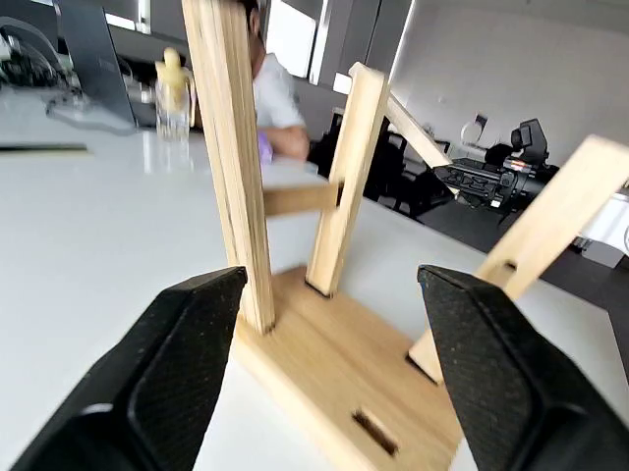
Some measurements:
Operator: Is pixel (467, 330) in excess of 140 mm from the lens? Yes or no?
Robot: no
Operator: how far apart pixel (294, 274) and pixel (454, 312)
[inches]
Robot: About 11.3 in.
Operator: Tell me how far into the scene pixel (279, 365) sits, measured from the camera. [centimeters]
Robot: 24.0 cm.
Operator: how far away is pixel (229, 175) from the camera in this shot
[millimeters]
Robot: Estimated at 184 mm.
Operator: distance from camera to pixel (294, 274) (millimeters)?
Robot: Depth: 355 mm.
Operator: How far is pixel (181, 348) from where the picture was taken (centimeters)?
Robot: 6.1 cm, roughly.
